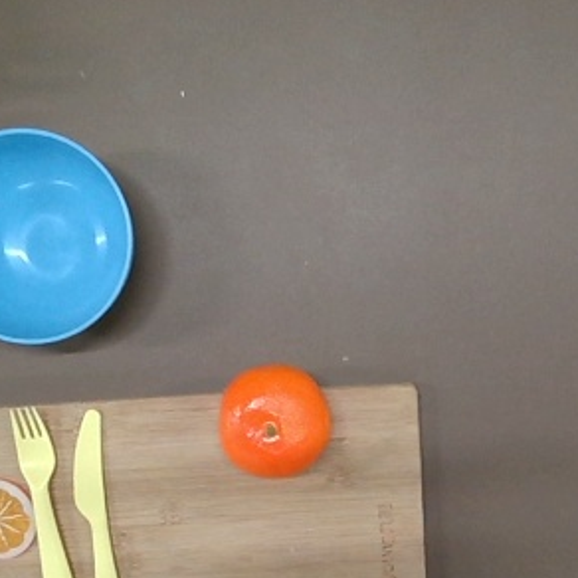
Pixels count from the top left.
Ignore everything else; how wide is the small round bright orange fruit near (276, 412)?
Approximately 0.069m.
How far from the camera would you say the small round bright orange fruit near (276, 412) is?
Approximately 0.483m.
